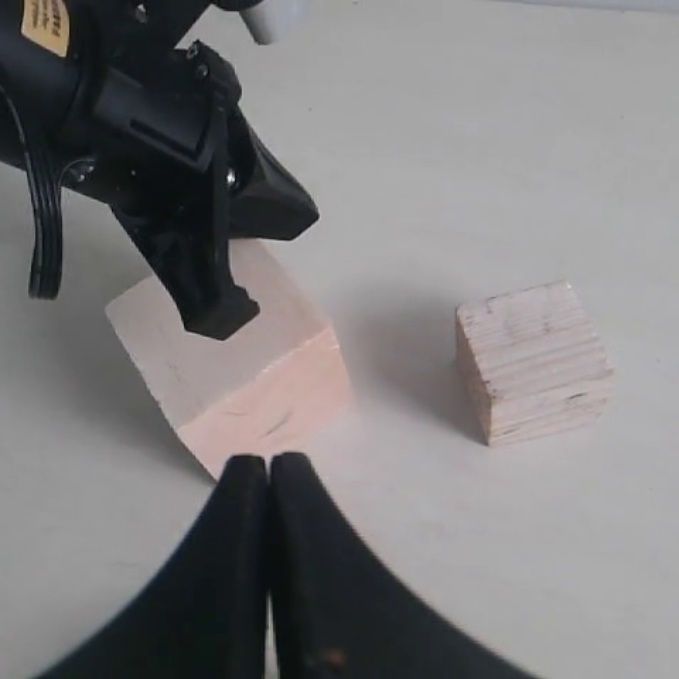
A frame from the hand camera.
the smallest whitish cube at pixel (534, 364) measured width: 5.9 centimeters
